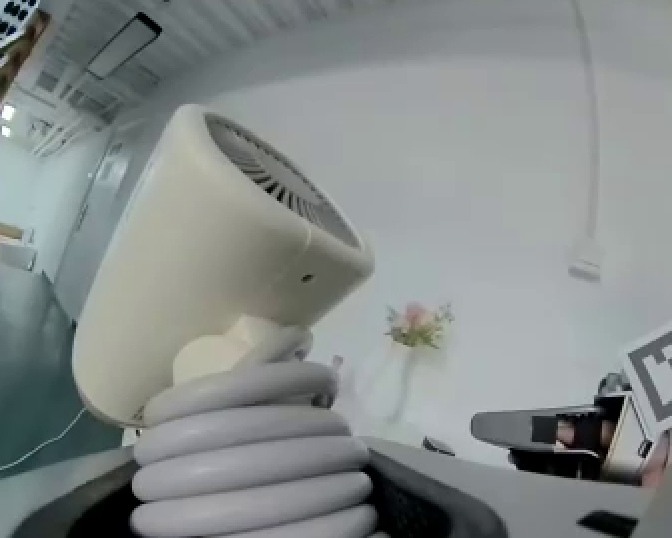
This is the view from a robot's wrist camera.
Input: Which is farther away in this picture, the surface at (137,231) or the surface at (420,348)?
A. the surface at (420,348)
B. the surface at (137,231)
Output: A
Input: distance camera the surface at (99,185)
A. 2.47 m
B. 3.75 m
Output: A
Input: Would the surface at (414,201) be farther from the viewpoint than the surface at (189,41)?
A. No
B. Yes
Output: A
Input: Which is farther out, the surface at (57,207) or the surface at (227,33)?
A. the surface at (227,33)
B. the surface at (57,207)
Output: B
